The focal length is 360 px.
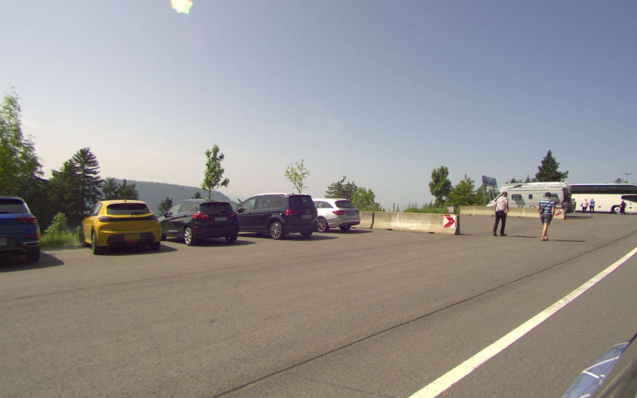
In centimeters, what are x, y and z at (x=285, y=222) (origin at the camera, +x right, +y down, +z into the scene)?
(-118, 77, 1273)

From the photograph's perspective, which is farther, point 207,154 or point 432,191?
point 432,191

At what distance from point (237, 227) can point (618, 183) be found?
48.4 metres

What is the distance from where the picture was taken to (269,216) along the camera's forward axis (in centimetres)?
1320

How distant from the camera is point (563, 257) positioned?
946cm

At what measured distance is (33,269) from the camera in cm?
739

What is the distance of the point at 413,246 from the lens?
35.9ft

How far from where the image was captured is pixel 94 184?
75626mm

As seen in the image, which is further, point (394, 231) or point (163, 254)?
point (394, 231)

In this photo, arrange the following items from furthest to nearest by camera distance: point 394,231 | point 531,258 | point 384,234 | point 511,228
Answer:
1. point 511,228
2. point 394,231
3. point 384,234
4. point 531,258

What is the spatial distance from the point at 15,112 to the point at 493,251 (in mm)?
15713

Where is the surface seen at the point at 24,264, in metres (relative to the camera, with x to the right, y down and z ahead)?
(-6.67, 1.44, 7.98)

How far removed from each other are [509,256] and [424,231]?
6.35 m

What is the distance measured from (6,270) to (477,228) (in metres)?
17.7

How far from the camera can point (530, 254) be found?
9.80 meters

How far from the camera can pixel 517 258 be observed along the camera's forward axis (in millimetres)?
9022

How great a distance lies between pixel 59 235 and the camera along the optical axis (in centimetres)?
1255

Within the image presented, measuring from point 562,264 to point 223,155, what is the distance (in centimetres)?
1482

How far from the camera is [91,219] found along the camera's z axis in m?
10.2

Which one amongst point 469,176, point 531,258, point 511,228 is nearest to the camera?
point 531,258

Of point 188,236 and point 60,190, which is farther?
point 60,190

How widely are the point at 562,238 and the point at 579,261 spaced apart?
593 cm

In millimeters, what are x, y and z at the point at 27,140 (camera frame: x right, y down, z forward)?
(-9707, -1863, 11661)
